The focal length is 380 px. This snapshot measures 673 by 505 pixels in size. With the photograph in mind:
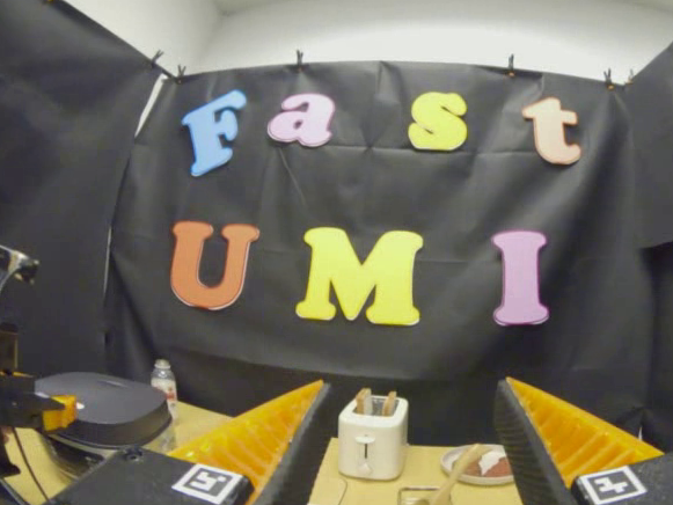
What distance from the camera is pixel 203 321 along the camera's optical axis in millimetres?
1094

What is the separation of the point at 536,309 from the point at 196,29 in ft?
8.511

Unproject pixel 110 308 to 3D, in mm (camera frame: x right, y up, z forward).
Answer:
(-815, -225, 1134)

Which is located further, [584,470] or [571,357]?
[571,357]

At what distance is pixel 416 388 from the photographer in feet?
3.145

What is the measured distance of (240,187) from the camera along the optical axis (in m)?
1.188

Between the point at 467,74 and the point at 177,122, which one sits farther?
the point at 177,122

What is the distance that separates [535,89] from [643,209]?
0.615 metres

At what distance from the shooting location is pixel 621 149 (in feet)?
3.039

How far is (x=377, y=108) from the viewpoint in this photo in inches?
45.43

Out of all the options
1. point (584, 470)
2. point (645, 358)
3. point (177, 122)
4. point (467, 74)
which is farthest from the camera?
point (177, 122)

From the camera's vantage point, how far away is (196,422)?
2.807ft

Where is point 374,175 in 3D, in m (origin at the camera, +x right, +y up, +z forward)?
(0.112, 0.265, 1.112)

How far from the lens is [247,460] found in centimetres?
9.6

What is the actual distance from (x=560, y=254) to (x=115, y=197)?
4.888 ft

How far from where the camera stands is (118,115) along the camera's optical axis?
44.99 inches

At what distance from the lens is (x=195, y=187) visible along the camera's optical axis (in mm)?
1217

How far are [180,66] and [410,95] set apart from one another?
40.24 inches

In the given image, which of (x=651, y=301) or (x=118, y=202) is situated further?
(x=118, y=202)

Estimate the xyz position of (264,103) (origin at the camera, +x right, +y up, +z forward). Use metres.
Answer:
(-0.281, 0.597, 1.238)

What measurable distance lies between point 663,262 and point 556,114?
2.193 ft

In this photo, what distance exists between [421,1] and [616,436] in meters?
2.369

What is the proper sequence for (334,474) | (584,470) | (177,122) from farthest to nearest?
(177,122) → (334,474) → (584,470)
